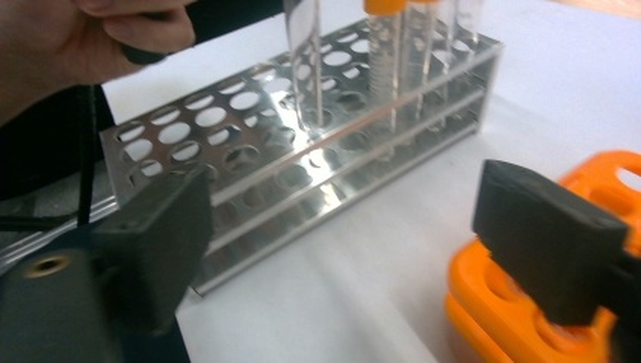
Let me check the distance from the spot at (95, 56) to the spot at (141, 313). In cm, please. A rough figure will do. Digits only.
19
Estimate the camera's range to the spot at (49, 148). In cm, please. A rough figure will do. Digits only.
113
how far away is the spot at (49, 148) from the spot at (55, 230)
In cm, please. A rough figure will do. Digits only.
28
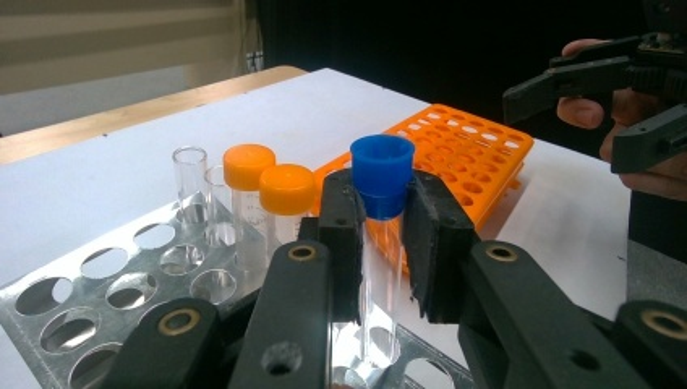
Let me check the distance from the spot at (110, 156) to the spot at (159, 52). In cm, please. A rough figure will do. Digits only.
143
Estimate the camera's range to the spot at (159, 52). In cm, please. A rough figure will do. Digits only.
153
how far away is the spot at (226, 263) from the spot at (349, 287)
In cm, please. A rough figure will do. Digits only.
10
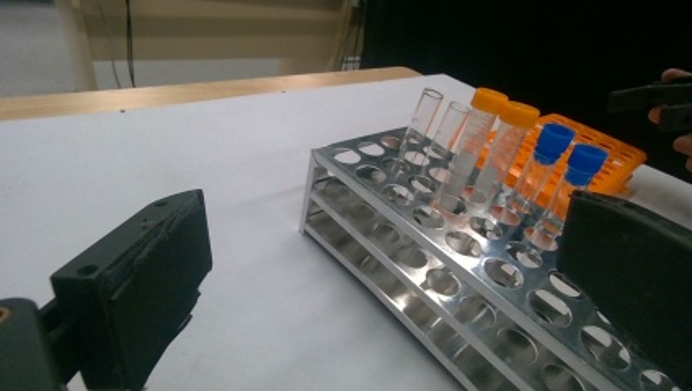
Let me check the distance from the spot at (593, 206) to the spot at (286, 251). In cm, please. A rough figure will do. Digits only.
20
Estimate the camera's range to the spot at (150, 351). In cm, please. A rough figure will do. Digits only.
6
how far away is the spot at (523, 307) from the spot at (681, 201)
In cm, please. A rough figure will do. Digits only.
46
